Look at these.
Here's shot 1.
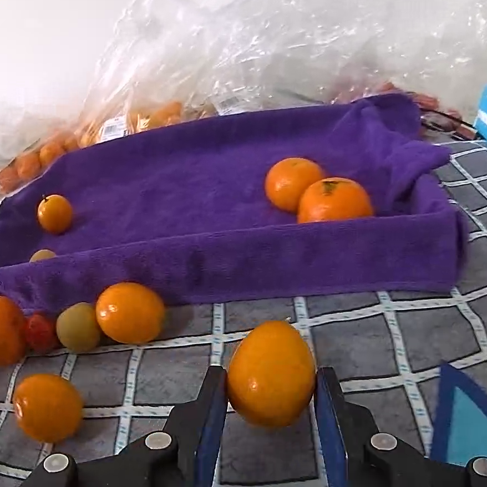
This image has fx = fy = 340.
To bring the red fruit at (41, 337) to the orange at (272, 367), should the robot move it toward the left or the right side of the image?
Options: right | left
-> right
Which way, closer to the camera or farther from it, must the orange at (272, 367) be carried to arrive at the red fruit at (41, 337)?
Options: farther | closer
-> farther
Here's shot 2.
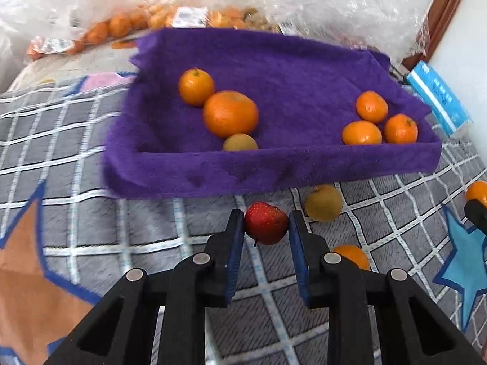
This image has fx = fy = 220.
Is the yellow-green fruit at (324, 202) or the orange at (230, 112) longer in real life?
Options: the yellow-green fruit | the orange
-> the orange
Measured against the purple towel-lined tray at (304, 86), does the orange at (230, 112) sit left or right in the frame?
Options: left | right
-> left
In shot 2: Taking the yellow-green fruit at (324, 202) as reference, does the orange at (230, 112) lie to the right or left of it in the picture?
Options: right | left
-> left
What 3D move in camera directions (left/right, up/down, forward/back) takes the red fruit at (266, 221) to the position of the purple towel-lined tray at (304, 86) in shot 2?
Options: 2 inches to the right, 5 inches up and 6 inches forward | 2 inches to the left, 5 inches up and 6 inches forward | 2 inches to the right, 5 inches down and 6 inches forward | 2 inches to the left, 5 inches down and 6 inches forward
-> 2 inches to the right, 5 inches up and 6 inches forward
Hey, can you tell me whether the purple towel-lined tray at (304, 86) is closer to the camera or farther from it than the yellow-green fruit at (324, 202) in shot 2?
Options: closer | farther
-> farther
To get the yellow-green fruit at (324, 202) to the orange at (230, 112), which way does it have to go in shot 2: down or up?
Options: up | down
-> up
